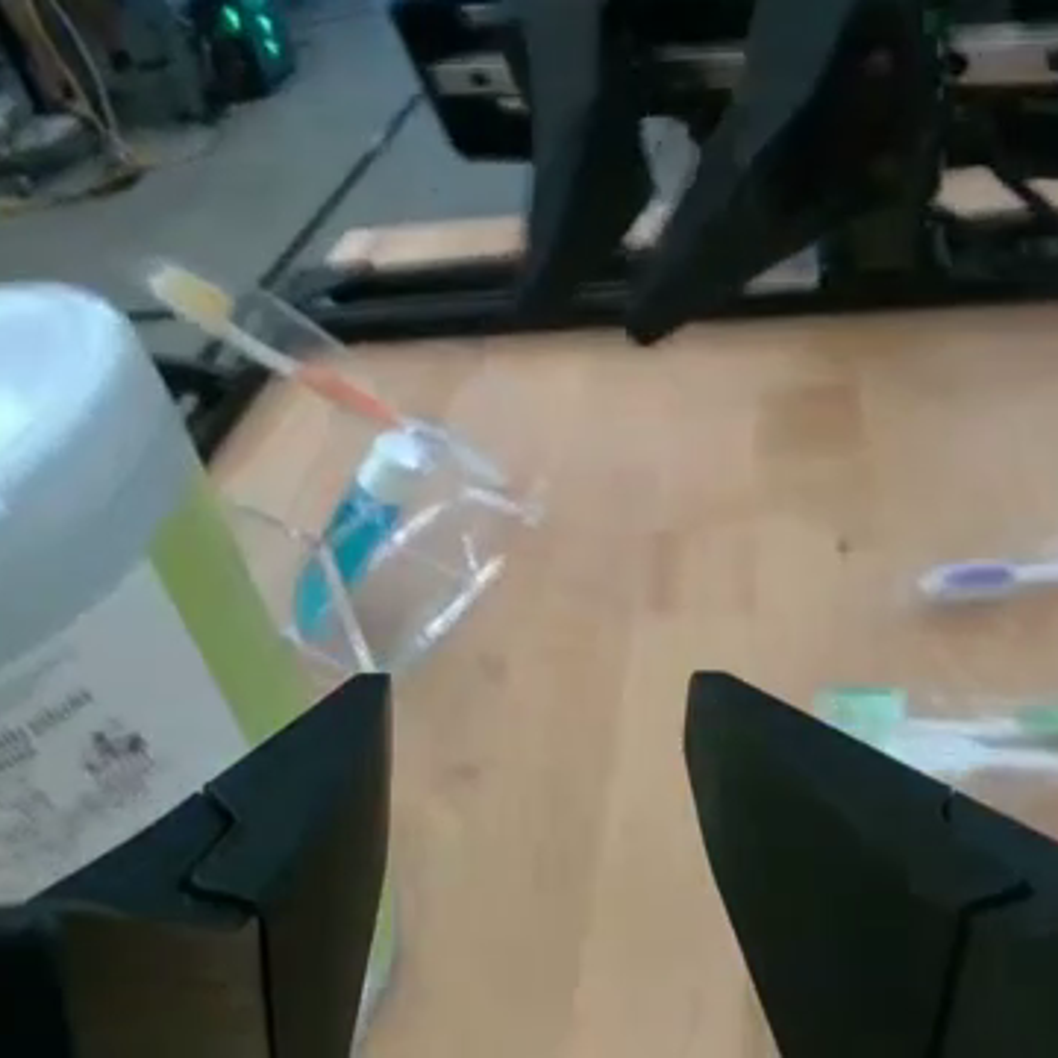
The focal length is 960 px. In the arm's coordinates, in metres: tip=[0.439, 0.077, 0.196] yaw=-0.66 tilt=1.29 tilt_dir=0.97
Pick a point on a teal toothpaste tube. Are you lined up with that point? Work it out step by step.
Teal toothpaste tube: pixel (360, 527)
Going straight down, the gripper lands: below the picture
Offset right in the picture ≈ -0.073 m
Offset up in the picture ≈ 0.233 m
Picture right, in the arm's axes = (cos(yaw), sin(yaw)) = (cos(-0.66), sin(-0.66)) = (0.790, -0.613)
Picture up, in the arm's axes = (-sin(yaw), cos(yaw)) = (0.613, 0.790)
Move = offset right × picture right + offset up × picture up = -0.073 × (0.790, -0.613) + 0.233 × (0.613, 0.790) = (0.085, 0.229) m
Goal = tip + move = (0.439, 0.077) + (0.085, 0.229) = (0.524, 0.306) m
Length of the move = √(0.085² + 0.229²) = 0.244 m
Lined up (within 0.02 m)? 0.244 ≥ 0.02, so no
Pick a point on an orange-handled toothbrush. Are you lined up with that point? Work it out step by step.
Orange-handled toothbrush: pixel (339, 389)
Going straight down, the gripper lands: below the picture
Offset right in the picture ≈ -0.080 m
Offset up in the picture ≈ 0.306 m
Picture right, in the arm's axes = (cos(yaw), sin(yaw)) = (cos(-0.66), sin(-0.66)) = (0.790, -0.613)
Picture up, in the arm's axes = (-sin(yaw), cos(yaw)) = (0.613, 0.790)
Move = offset right × picture right + offset up × picture up = -0.080 × (0.790, -0.613) + 0.306 × (0.613, 0.790) = (0.124, 0.291) m
Goal = tip + move = (0.439, 0.077) + (0.124, 0.291) = (0.563, 0.368) m
Length of the move = √(0.124² + 0.291²) = 0.316 m
Lined up (within 0.02 m)? 0.316 ≥ 0.02, so no
